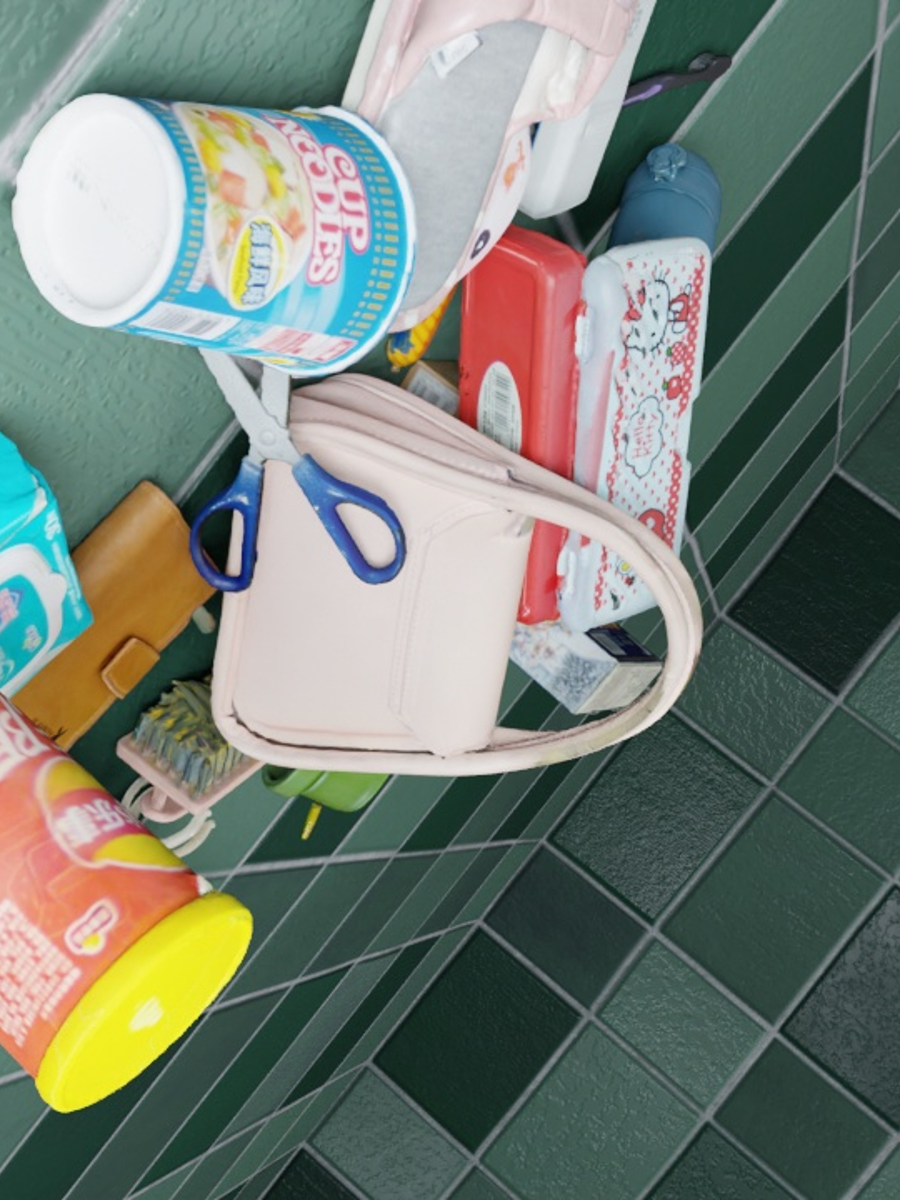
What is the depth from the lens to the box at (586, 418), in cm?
78.2
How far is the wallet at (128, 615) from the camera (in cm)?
71.3
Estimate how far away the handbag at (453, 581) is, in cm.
75.4
